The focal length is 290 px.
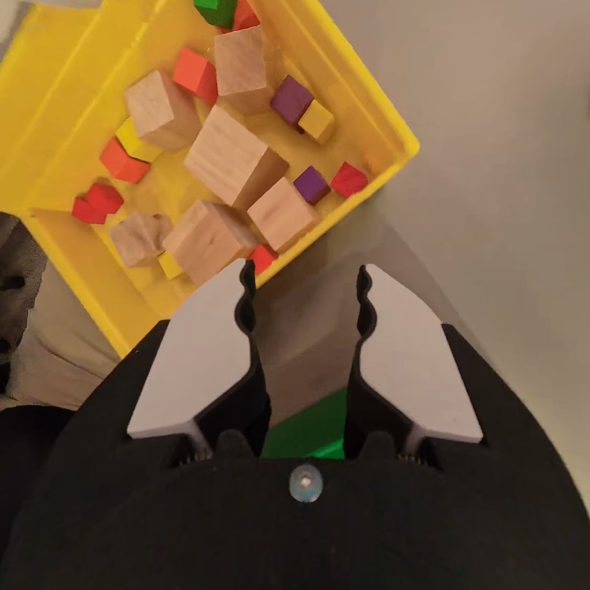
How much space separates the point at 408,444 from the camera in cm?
6.4

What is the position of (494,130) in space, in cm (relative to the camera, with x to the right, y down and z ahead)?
(14.3, -11.8, 19.6)

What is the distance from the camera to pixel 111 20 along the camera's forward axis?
7.63 inches

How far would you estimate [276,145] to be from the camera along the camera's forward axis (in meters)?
0.242

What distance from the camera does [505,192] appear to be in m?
0.201

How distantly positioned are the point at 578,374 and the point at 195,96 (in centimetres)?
38.8

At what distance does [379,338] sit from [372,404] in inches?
0.85

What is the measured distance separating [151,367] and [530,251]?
25.2 cm

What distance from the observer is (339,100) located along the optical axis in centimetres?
18.1

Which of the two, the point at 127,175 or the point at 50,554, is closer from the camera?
the point at 50,554

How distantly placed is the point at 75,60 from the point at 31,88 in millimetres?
36

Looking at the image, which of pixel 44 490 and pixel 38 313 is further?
pixel 38 313

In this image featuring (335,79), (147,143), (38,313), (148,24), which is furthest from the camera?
(38,313)

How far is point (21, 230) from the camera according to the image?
4.465 ft

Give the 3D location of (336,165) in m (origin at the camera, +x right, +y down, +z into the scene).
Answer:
(0.035, -0.106, 0.230)

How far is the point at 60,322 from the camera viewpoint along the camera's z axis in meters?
0.387

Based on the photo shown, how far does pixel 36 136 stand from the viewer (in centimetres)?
23.0

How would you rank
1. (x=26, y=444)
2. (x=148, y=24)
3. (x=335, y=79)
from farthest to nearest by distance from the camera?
(x=26, y=444)
(x=148, y=24)
(x=335, y=79)

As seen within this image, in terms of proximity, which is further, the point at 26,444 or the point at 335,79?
the point at 26,444

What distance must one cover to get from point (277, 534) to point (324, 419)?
0.629 ft

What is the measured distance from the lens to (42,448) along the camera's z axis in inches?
13.27

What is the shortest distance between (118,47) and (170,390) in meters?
0.266

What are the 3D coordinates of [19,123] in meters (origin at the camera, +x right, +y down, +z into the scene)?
(-0.204, -0.127, 0.216)
